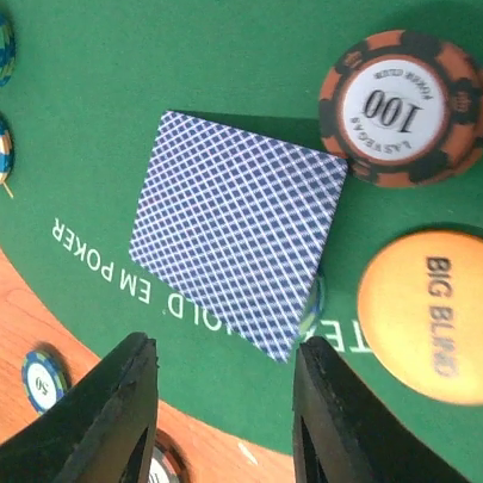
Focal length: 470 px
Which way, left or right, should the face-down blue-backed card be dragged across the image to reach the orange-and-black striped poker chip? right
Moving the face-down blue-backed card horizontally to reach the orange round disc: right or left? right
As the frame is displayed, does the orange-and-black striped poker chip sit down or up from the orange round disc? up
